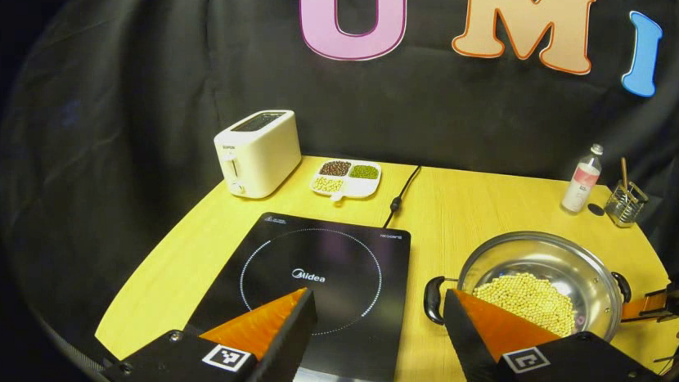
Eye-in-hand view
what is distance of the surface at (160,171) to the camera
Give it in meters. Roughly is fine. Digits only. 0.64
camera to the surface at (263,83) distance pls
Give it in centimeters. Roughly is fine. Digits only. 62
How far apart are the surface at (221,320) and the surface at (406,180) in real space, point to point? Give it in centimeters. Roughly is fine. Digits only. 49
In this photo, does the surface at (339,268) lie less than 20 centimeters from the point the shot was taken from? No.
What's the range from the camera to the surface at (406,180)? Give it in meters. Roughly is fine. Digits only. 0.59
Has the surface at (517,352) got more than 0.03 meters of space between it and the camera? Yes.
